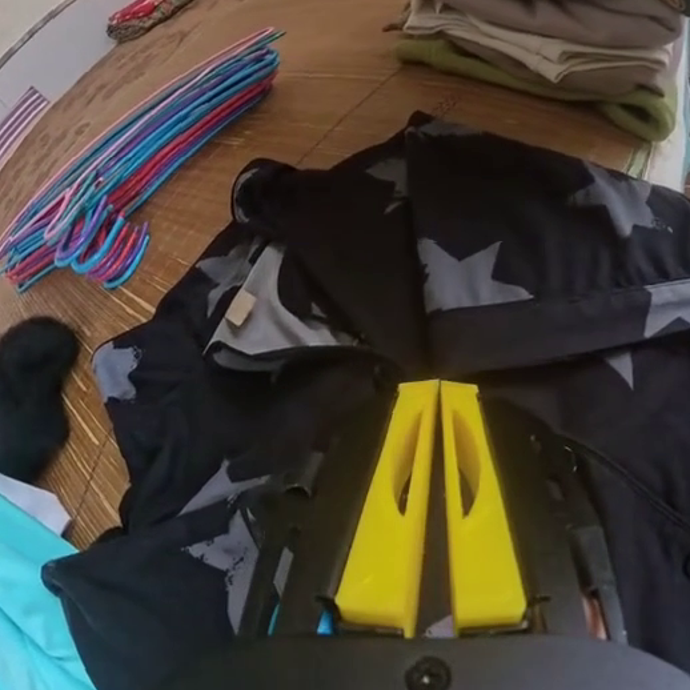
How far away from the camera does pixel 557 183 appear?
0.229 meters

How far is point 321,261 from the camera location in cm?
25.9

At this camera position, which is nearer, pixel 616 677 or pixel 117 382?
pixel 616 677

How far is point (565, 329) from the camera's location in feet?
0.606

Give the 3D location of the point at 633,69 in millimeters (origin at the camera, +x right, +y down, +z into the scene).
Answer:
(231, -258, 218)

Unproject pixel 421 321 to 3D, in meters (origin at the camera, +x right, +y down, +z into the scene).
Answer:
(0.043, -0.014, 0.213)

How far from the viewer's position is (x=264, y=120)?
0.419 metres

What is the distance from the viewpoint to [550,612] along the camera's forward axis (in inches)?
1.84

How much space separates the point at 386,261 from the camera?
0.785 feet

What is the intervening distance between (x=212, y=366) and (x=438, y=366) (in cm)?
15.3

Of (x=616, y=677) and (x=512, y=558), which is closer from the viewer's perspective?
(x=616, y=677)

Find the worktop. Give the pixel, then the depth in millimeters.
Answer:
[332,63], 445 millimeters

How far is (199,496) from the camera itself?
0.222 m

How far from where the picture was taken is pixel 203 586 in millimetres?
190

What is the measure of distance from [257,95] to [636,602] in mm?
608

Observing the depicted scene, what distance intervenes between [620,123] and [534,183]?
0.150m

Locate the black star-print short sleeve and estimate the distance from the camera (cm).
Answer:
(557, 316), 18.9 cm

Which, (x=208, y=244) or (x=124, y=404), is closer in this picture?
(x=124, y=404)

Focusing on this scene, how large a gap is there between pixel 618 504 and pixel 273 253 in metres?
0.277
